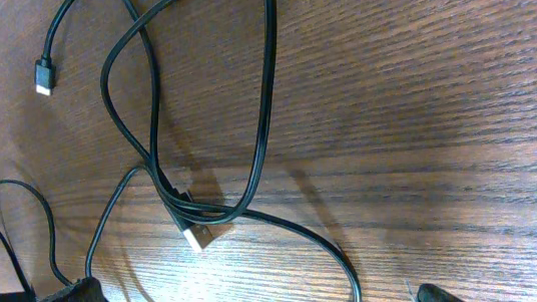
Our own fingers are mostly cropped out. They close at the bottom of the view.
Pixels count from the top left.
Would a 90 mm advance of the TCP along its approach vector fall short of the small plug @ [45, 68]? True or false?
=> true
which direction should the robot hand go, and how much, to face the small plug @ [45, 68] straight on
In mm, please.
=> left: 134 mm / up: 50 mm
